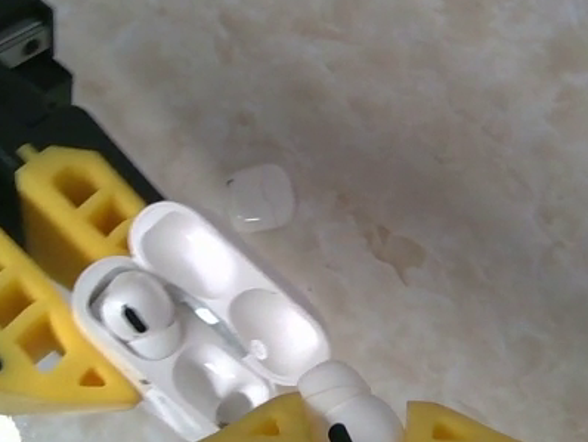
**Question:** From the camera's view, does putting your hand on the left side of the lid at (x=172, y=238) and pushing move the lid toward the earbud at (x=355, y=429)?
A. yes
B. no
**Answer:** A

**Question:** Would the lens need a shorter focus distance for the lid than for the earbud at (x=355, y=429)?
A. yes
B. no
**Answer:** B

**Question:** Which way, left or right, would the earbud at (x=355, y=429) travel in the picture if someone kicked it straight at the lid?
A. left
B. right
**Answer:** A

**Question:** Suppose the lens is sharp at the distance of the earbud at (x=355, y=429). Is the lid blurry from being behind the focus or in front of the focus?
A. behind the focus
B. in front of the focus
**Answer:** A

